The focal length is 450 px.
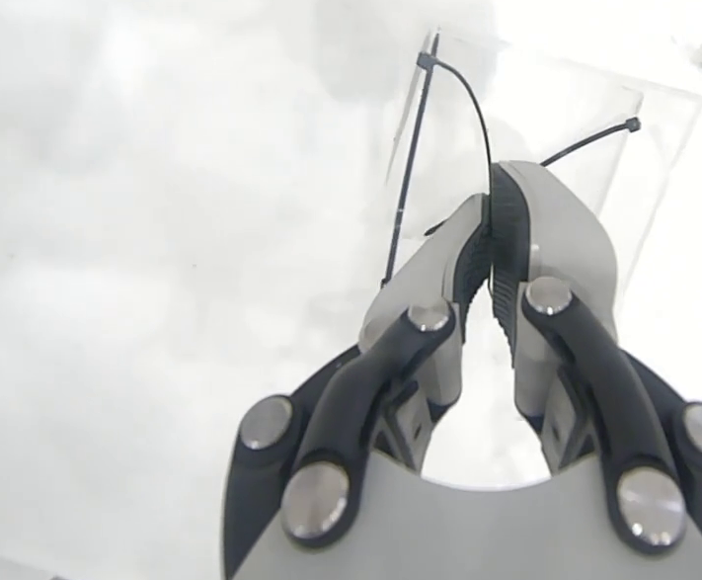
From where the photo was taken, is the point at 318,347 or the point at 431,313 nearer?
the point at 431,313

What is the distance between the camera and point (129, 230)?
22.1cm

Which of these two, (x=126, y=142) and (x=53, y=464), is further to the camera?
(x=53, y=464)

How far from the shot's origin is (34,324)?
25.5cm

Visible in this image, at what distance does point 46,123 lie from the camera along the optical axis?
0.675 ft

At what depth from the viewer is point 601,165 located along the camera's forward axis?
155mm

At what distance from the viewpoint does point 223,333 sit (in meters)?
0.24

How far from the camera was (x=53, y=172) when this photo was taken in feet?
0.71

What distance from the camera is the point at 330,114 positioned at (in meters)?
0.17

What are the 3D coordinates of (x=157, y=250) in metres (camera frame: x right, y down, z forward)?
(-0.078, -0.021, 0.223)

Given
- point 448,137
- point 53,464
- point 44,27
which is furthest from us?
point 53,464

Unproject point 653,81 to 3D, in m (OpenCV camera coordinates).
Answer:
(0.114, -0.078, 0.133)

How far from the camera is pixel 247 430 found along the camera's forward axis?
0.09 m

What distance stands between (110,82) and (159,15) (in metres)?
0.03

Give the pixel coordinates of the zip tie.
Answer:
[479,110]

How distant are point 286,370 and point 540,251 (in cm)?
17.4
